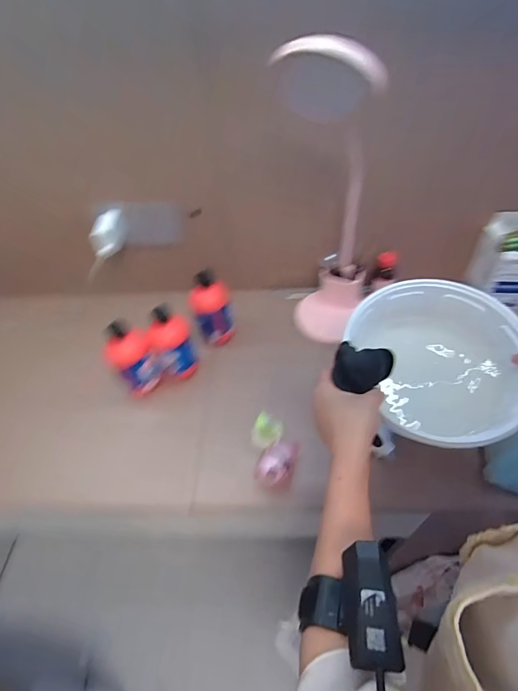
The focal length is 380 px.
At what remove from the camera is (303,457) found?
606 mm

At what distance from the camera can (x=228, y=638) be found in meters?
1.412

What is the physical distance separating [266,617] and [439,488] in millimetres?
1269

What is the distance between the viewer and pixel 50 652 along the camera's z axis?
1.236 meters

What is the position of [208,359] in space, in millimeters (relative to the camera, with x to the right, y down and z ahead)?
(-101, 28, 759)

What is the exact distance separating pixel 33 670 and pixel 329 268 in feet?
4.979

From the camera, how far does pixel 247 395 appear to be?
2.407ft

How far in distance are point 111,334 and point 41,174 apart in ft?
1.067

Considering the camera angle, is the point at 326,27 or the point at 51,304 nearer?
the point at 326,27

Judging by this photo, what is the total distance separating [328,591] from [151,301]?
764 mm

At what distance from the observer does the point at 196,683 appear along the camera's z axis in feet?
4.256

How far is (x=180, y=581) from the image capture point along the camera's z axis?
5.079 feet

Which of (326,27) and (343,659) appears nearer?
(343,659)

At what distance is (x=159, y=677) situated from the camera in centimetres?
127.8

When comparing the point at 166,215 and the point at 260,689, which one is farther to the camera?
the point at 260,689

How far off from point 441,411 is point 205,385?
0.426m

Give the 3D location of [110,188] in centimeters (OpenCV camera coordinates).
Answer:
(-27.2, -28.6, 68.7)

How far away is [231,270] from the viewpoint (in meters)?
0.835

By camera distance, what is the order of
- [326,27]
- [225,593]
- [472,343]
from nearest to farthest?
[326,27] → [472,343] → [225,593]

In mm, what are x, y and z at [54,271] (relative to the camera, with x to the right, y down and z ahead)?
(-460, -167, 846)

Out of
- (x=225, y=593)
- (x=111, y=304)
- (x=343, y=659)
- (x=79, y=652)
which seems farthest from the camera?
(x=225, y=593)

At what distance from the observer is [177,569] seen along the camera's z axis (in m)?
1.585

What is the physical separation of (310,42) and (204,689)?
1.762m
